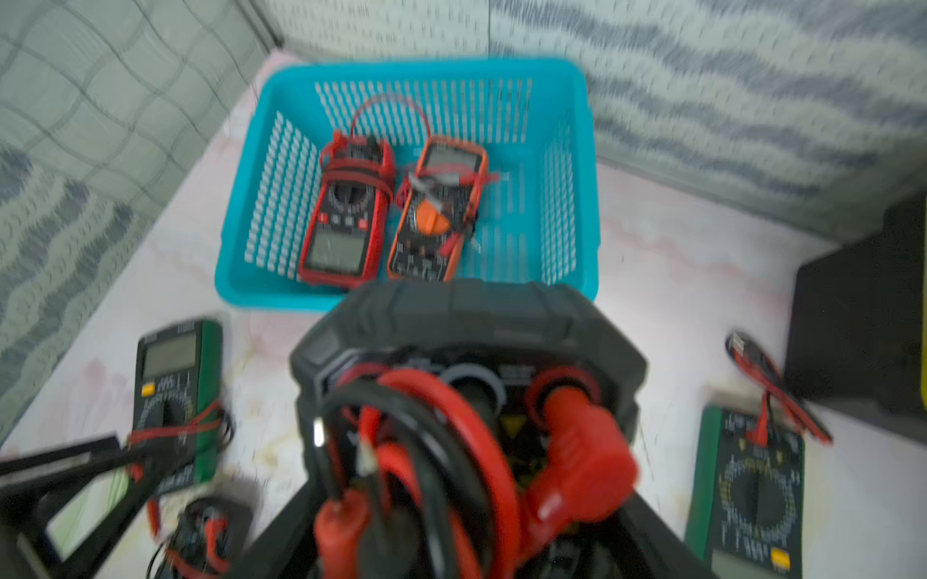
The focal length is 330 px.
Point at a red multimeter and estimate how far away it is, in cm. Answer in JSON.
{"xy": [343, 246], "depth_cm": 35.8}
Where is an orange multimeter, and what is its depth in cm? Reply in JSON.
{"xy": [439, 194], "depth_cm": 36.4}
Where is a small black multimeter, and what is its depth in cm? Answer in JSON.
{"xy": [178, 360], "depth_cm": 36.5}
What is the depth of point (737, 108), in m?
0.33
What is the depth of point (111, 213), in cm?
44.2
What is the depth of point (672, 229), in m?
0.39
